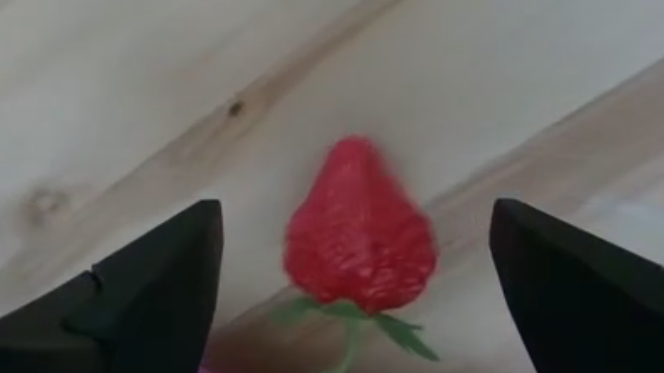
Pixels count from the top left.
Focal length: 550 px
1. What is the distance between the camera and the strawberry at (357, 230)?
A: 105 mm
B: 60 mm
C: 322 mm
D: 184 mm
A
